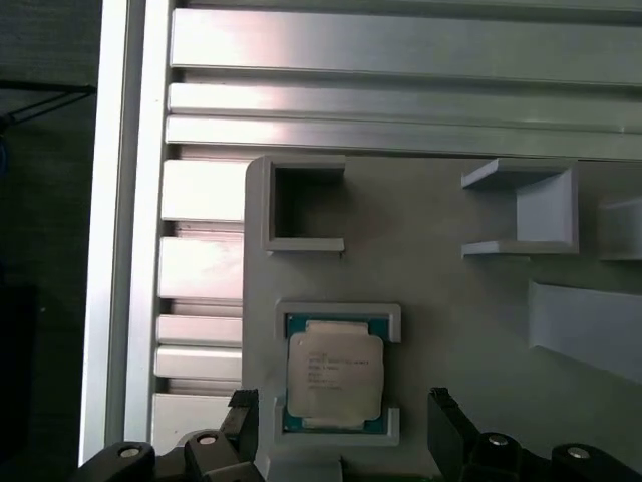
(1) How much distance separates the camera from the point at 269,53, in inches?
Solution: ~8.1 in
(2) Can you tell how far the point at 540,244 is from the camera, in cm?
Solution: ~15.8 cm
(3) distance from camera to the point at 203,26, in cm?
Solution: ~20.6 cm
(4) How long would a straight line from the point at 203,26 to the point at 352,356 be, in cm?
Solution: ~18.3 cm
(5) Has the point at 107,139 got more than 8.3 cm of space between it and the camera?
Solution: yes
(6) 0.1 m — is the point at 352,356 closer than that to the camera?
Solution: no
